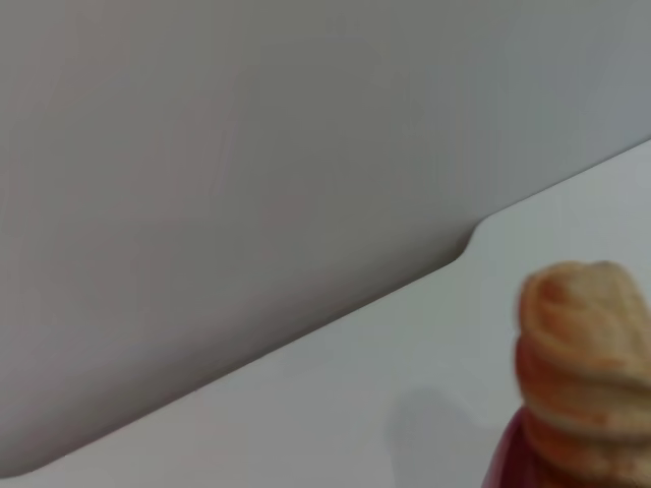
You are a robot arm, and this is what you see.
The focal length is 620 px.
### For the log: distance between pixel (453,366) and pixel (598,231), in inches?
7.2 inches.

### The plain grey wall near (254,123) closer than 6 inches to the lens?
No.

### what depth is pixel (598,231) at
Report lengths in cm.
48.8 centimetres.

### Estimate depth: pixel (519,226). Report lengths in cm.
49.6 centimetres.

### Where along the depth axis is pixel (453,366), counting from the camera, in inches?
15.7 inches.

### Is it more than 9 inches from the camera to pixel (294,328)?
Yes.

